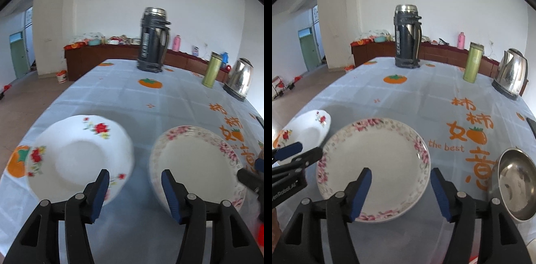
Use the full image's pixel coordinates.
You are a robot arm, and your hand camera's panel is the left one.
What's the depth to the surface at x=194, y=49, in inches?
72.6 in
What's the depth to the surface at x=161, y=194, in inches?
5.1 in
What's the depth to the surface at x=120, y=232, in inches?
4.7 in
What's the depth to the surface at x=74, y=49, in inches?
74.8 in
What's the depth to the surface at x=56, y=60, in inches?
94.1 in
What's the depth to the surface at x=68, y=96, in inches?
13.5 in
